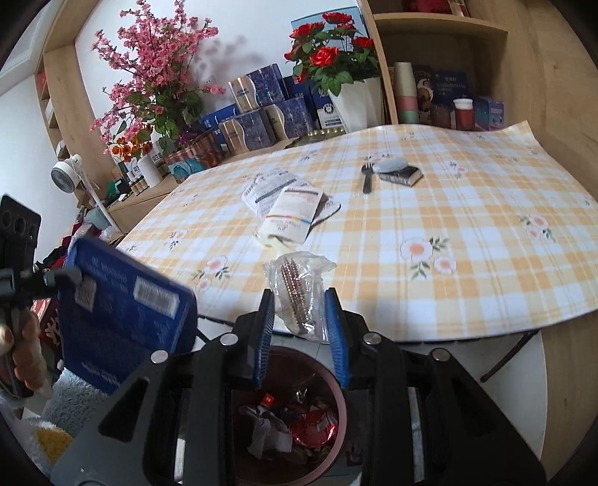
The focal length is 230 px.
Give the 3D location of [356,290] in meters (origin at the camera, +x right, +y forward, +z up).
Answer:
(0.056, 0.220, -0.050)

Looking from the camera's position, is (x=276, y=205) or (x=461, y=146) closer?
(x=276, y=205)

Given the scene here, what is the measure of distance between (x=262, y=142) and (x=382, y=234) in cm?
76.8

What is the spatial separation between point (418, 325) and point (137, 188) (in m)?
1.57

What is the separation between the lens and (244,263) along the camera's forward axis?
0.990ft

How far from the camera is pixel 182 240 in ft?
1.33

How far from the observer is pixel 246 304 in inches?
9.69

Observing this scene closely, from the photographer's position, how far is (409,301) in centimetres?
19.1

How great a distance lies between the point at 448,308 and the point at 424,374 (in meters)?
0.14

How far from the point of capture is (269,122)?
85.4cm

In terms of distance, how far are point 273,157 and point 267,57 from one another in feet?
1.97

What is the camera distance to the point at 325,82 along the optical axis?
19.42 inches

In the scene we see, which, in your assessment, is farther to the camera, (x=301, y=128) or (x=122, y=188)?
(x=122, y=188)

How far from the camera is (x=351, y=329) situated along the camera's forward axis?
8.6 cm

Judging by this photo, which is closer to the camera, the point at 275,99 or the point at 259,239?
the point at 259,239

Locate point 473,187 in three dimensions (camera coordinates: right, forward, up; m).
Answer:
(0.279, 0.284, 0.085)

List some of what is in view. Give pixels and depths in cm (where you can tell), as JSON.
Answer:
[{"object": "yellow checked tablecloth", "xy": [467, 261], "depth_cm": 19.8}, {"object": "brown trash bin", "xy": [336, 389]}, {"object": "black fork", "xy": [366, 179], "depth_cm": 38.1}, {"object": "blue bag", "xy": [123, 318]}, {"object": "crumpled clear plastic wrapper", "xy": [296, 288]}]

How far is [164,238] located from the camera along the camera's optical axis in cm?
44.5
